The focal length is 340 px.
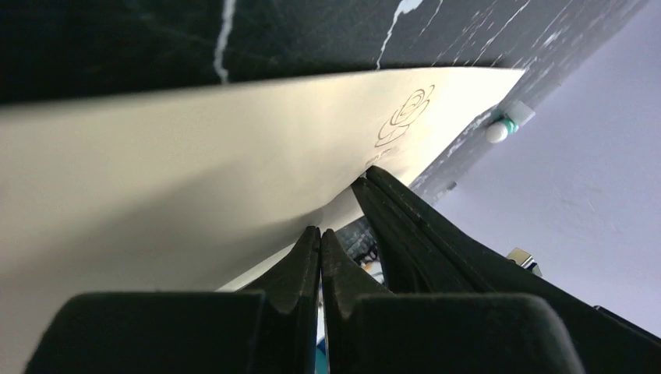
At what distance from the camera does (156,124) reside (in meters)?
0.043

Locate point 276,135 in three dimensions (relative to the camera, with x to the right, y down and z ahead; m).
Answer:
(-0.009, -0.011, 0.065)

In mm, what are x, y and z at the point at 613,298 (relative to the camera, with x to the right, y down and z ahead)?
(601, 226, 692)

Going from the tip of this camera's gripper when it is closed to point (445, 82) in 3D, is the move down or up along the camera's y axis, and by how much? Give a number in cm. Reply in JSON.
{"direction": "up", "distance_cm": 5.4}

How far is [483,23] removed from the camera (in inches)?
3.89

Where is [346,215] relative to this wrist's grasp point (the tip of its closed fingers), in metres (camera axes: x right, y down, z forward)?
(0.014, -0.005, 0.026)

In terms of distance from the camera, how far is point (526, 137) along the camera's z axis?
0.714 m

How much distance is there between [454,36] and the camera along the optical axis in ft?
0.299

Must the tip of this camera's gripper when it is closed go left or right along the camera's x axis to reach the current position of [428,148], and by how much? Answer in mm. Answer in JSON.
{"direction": "right", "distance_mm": 59}

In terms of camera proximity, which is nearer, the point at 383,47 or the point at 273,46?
the point at 273,46

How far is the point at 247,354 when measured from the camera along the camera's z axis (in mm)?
31

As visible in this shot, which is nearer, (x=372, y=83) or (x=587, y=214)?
(x=372, y=83)

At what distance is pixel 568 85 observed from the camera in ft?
2.113

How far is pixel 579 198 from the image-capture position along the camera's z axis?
68.2 centimetres

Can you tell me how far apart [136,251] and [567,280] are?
2.984ft

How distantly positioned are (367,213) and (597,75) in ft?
2.379

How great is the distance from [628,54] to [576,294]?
1.621 feet

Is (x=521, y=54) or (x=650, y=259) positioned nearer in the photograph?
(x=521, y=54)

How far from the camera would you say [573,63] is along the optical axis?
460 millimetres

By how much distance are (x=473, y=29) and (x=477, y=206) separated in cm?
80.4

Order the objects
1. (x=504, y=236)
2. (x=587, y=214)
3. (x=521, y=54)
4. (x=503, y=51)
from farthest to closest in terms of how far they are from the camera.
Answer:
(x=504, y=236) > (x=587, y=214) > (x=521, y=54) > (x=503, y=51)

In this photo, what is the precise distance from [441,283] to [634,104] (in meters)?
0.733

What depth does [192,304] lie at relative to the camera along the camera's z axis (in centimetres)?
3.3

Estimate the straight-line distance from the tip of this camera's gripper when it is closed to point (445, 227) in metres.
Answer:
0.056

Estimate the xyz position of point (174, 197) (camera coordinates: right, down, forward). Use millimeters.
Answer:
(-25, 1, 57)

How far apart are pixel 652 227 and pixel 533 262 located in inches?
27.04

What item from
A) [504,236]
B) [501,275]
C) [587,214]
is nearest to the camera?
[501,275]
